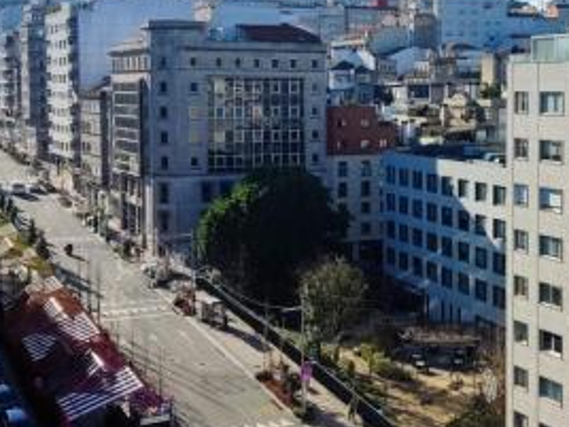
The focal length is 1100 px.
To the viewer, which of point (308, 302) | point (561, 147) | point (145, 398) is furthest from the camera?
point (308, 302)

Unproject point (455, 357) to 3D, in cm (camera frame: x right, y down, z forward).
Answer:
(1191, 1011, 7611)

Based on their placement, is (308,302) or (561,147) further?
(308,302)

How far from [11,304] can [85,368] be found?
70.8ft

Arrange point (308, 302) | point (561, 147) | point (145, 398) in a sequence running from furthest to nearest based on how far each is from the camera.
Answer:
point (308, 302) → point (145, 398) → point (561, 147)

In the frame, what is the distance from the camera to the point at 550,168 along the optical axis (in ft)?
137

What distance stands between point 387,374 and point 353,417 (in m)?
9.75

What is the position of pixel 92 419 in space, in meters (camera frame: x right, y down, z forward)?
(-10.10, 10.96, 60.35)

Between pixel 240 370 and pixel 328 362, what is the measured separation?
575cm

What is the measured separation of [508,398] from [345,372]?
2588cm

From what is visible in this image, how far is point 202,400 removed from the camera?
6734cm

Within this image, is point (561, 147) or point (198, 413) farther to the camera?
point (198, 413)

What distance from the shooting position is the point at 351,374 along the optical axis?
229 ft

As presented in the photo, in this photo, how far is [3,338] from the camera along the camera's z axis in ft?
256

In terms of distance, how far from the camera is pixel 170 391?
69256 millimetres

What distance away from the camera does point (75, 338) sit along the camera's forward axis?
64.8m

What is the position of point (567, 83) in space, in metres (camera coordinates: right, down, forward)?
(10.72, -4.93, 40.85)

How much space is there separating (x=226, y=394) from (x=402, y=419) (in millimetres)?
11282

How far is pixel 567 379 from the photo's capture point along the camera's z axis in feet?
136

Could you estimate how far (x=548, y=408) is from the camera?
4265 cm

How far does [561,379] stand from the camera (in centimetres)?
4171

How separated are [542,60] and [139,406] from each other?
1105 inches

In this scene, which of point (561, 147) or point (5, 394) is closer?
point (561, 147)
